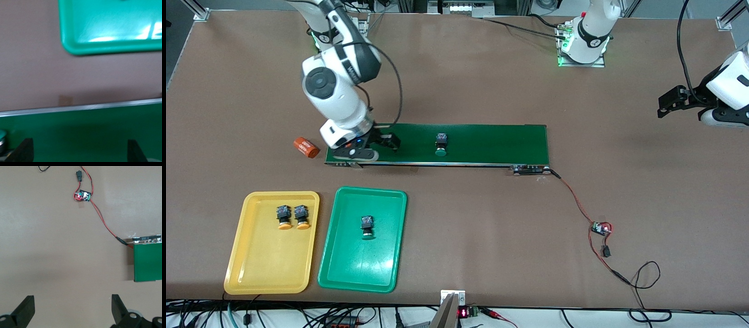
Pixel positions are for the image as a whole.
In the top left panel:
Query: What's the distance from my viewpoint to the surface at (72, 2) in centimetres? Leave out the unit.
Result: 30.9
Query: What is the distance between the camera and the surface at (35, 45) in centimetres? Leave out the unit.
Result: 33.1
Query: Tell me which of the surface at (84, 29) and the surface at (147, 151) is more distant from the lens.
Result: surface at (84, 29)
Query: What depth does the camera see the surface at (46, 74) at in centimetres? Leave out the unit.
Result: 33.2
Query: Give me the depth of the surface at (97, 136). [centimetres] Leave out the unit.
Result: 25.1
Query: From this vantage point, how far off is the surface at (114, 100) in centimetres? Leave out the unit.
Result: 31.1
Query: How far is the surface at (114, 100) away from the surface at (147, 151) in centimetres? Leave out the unit.
Result: 10.9
